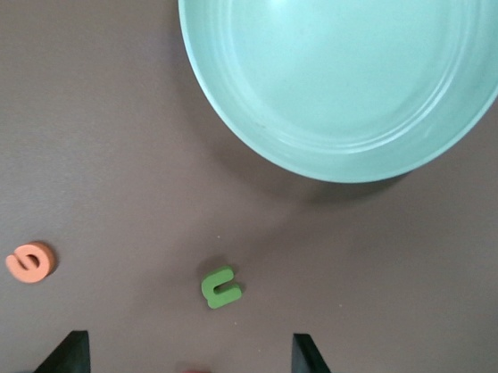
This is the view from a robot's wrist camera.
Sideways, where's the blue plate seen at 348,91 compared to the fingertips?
Something like 9.4 cm right.
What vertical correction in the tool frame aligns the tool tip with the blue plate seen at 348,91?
Moving 13.1 cm up aligns it.
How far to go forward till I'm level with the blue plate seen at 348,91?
6.7 cm in the pointing direction.
